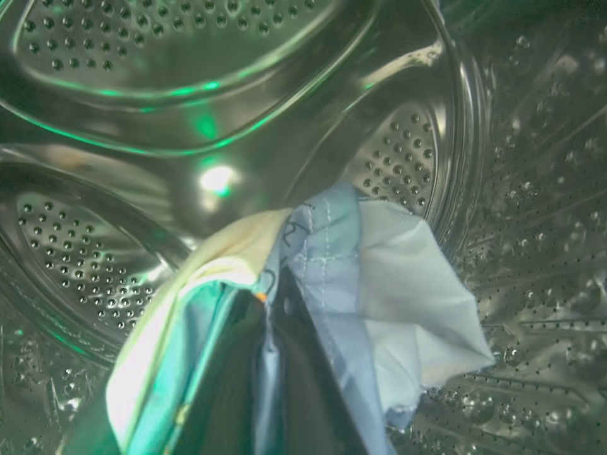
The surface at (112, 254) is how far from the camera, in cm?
It's 32.7 cm away.

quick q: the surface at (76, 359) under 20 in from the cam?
Yes

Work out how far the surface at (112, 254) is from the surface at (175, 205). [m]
~0.105 m

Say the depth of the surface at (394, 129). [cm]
The camera is 31.3 cm from the surface at (394, 129).

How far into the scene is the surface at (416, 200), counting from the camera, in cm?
Maybe 34.8 cm.

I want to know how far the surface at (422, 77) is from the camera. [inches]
Maybe 11.5 in.

